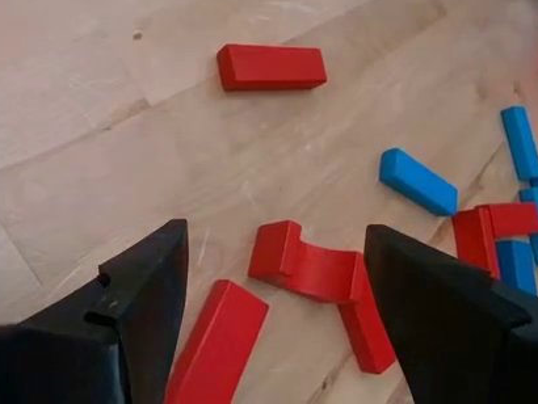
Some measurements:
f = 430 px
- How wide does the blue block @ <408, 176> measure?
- approximately 2.7 centimetres
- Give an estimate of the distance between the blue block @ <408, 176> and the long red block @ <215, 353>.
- approximately 19.7 centimetres
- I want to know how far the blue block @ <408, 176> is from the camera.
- approximately 31.8 centimetres
